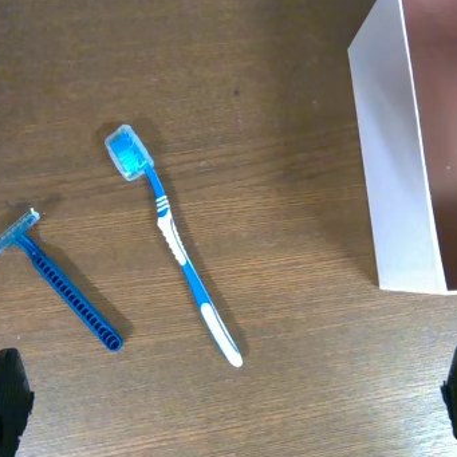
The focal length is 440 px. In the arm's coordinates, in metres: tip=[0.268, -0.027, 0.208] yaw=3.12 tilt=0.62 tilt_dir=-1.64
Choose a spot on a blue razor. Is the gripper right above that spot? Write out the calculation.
Blue razor: pixel (15, 236)
Where the gripper would land: (228, 313)
Error right in the image ≈ -0.149 m
Error up in the image ≈ 0.052 m
Image right, in the arm's axes = (cos(yaw), sin(yaw)) = (cos(3.12), sin(3.12)) = (-1.000, 0.022)
Image up, in the arm's axes = (-sin(yaw), cos(yaw)) = (-0.022, -1.000)
Move = error right · image right + error up · image up = -0.149 · (-1.000, 0.022) + 0.052 · (-0.022, -1.000) = (0.148, -0.055) m
Goal = tip + move = (0.268, -0.027) + (0.148, -0.055) = (0.416, -0.082) m
Length of the move = √(0.148² + (-0.055)²) = 0.158 m
Lined up (within 0.02 m)? 0.158 ≥ 0.02, so no
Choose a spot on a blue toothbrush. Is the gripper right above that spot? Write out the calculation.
Blue toothbrush: pixel (127, 153)
Where the gripper would land: (228, 313)
Error right in the image ≈ -0.073 m
Error up in the image ≈ 0.112 m
Image right, in the arm's axes = (cos(yaw), sin(yaw)) = (cos(3.12), sin(3.12)) = (-1.000, 0.022)
Image up, in the arm's axes = (-sin(yaw), cos(yaw)) = (-0.022, -1.000)
Move = error right · image right + error up · image up = -0.073 · (-1.000, 0.022) + 0.112 · (-0.022, -1.000) = (0.071, -0.114) m
Goal = tip + move = (0.268, -0.027) + (0.071, -0.114) = (0.339, -0.141) m
Length of the move = √(0.071² + (-0.114)²) = 0.134 m
Lined up (within 0.02 m)? 0.134 ≥ 0.02, so no
